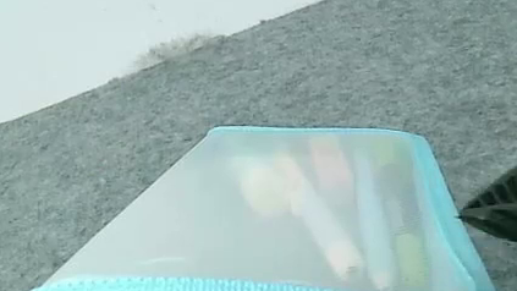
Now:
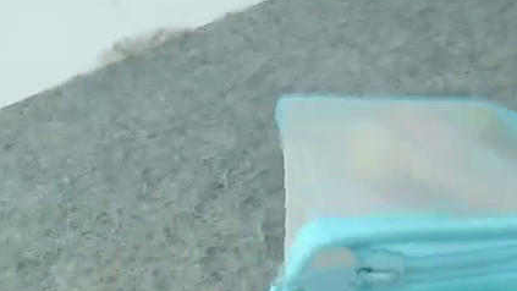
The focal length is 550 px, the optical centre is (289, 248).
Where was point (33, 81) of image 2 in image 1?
[72, 83]
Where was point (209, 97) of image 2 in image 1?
[242, 103]
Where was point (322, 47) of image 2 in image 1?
[355, 55]
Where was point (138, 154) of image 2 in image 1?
[172, 158]
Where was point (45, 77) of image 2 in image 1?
[83, 80]
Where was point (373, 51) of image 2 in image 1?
[407, 61]
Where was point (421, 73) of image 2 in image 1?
[454, 84]
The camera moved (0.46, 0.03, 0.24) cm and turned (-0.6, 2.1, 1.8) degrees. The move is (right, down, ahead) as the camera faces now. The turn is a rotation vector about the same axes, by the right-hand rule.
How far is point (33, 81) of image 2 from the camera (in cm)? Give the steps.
Same point in image 1: (72, 83)
Lens distortion: small
Corrected for the turn = (72, 83) rotated by (0.6, -2.1, -1.8) degrees = (42, 81)
Parallax in x = 42 - 33 = 9 px, too small to triangulate
Depth by eye: about 38.4 cm
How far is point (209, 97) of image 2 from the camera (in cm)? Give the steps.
Same point in image 1: (242, 103)
Lens distortion: small
Corrected for the turn = (242, 103) rotated by (0.6, -2.1, -1.8) degrees = (217, 98)
Parallax in x = 217 - 209 = 8 px, too small to triangulate
Depth by eye: about 35.0 cm
